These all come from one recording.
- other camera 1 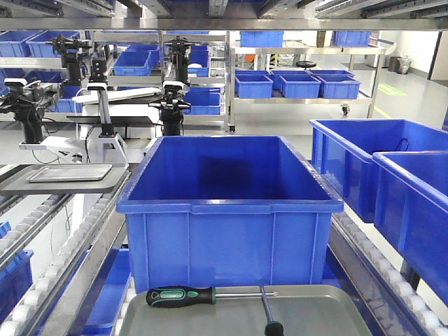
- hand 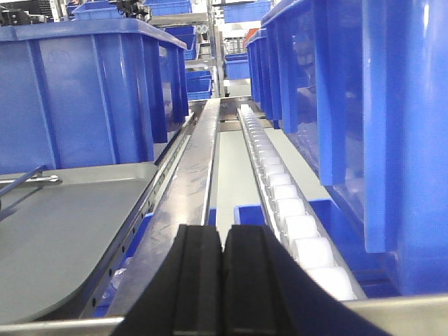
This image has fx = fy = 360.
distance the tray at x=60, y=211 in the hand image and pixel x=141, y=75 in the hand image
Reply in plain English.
Just about 0.164 m.
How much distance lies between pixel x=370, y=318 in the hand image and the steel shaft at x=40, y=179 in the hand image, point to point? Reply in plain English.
I get 0.337 m.
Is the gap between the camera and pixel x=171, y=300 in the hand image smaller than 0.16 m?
Yes
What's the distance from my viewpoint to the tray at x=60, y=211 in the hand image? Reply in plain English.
The camera is 0.311 m from the tray at x=60, y=211 in the hand image.
